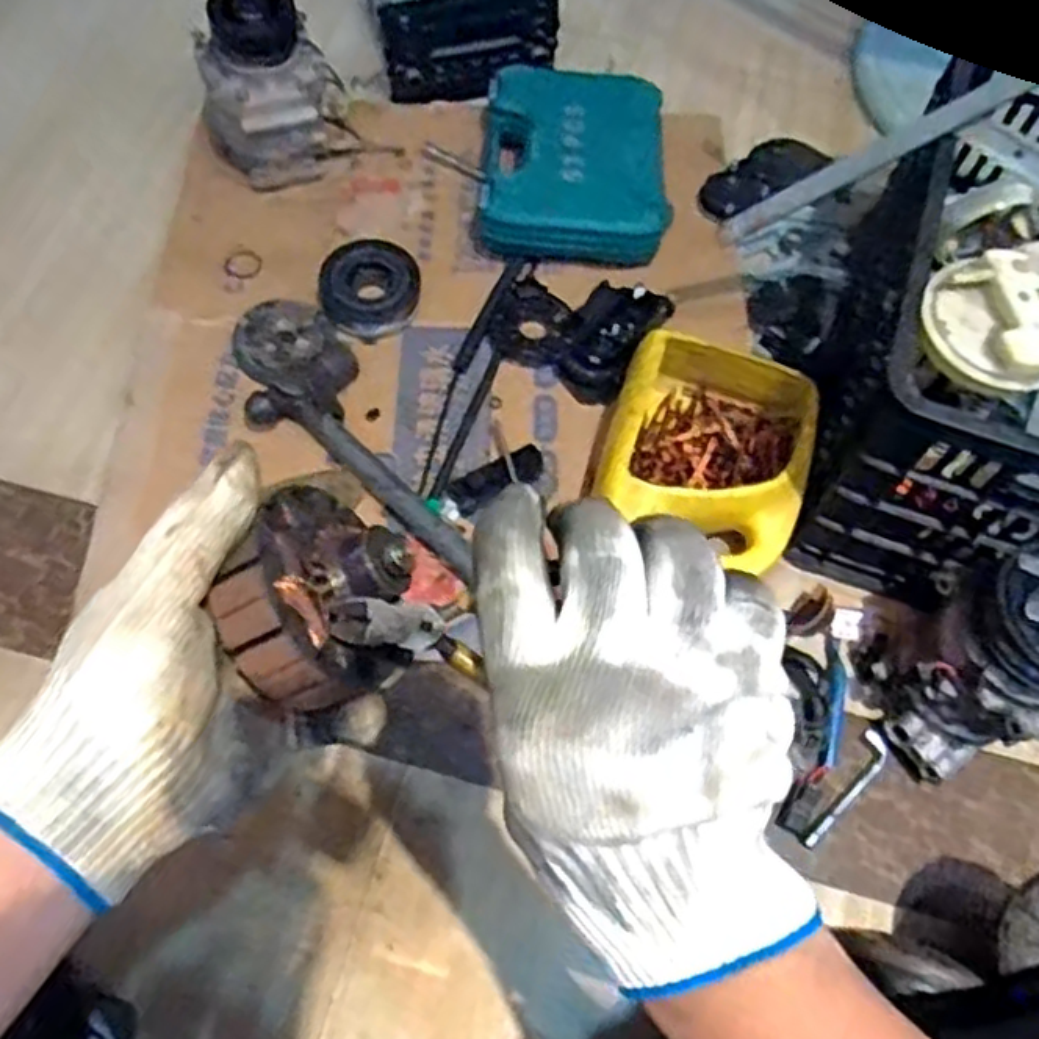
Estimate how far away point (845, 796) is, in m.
0.787
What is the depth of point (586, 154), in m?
0.999
